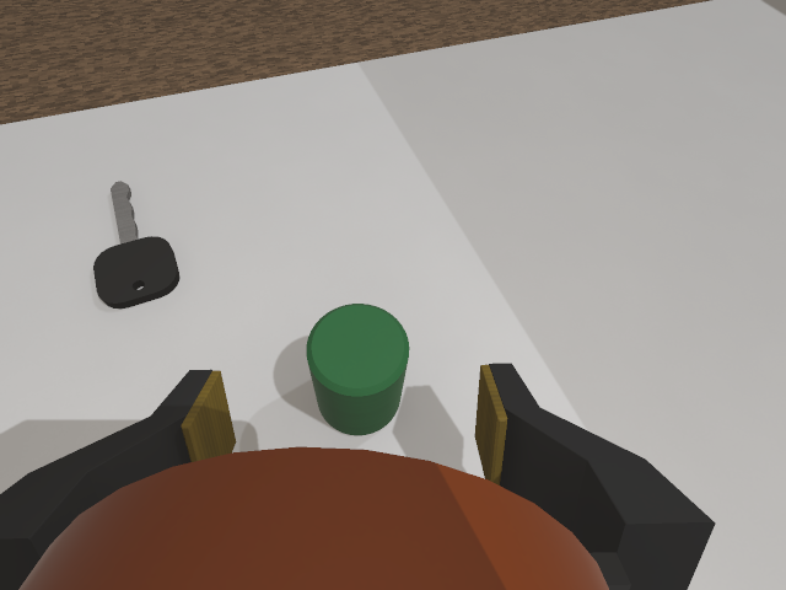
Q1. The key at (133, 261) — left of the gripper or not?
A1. yes

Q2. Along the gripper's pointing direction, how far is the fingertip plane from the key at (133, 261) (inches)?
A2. 2 in

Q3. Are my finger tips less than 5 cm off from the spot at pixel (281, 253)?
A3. no

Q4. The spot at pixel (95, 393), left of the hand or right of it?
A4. left

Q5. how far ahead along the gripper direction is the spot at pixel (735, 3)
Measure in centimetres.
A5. 26 cm

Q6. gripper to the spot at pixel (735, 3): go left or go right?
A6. right

